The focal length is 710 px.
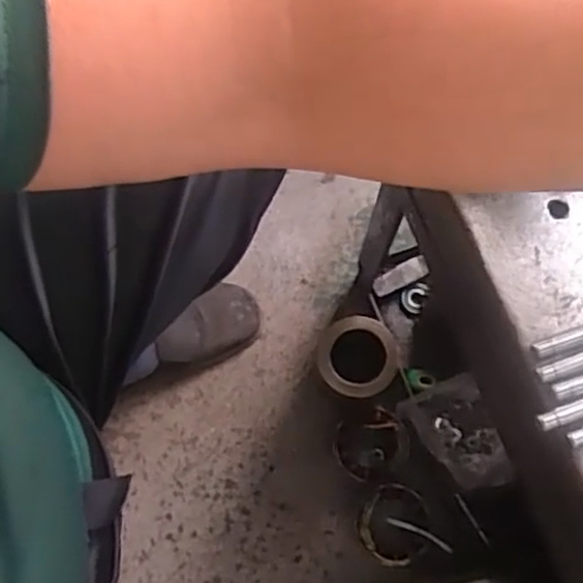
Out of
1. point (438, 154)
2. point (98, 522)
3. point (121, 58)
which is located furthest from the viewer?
point (98, 522)

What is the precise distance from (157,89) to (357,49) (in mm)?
65

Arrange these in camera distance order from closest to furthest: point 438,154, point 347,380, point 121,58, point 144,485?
point 121,58 < point 438,154 < point 347,380 < point 144,485

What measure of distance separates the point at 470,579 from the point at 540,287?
447 millimetres

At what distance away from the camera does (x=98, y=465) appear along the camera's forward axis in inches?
19.37

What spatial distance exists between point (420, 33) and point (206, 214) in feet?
0.934

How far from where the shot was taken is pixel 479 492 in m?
0.808

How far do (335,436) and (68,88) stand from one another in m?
0.686

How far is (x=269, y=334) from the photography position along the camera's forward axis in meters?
0.911

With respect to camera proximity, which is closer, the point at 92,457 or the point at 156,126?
the point at 156,126

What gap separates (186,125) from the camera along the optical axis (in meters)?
0.237

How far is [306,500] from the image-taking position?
857 millimetres

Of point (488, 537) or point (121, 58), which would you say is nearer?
point (121, 58)

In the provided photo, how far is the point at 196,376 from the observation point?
89.6 cm

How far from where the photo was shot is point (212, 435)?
881 millimetres

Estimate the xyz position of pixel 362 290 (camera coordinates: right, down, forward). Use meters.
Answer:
(0.091, -0.001, 0.909)

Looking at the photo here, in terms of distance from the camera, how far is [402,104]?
0.235 meters

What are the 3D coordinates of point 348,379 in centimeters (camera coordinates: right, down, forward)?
(6.2, 9.5, 76.8)

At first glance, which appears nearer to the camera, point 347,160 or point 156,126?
point 156,126

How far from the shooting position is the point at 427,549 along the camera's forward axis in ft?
2.664

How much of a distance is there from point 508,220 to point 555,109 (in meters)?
0.267

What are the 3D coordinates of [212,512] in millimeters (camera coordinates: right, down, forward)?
(-95, 265, 857)

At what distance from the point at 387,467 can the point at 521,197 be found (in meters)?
0.442
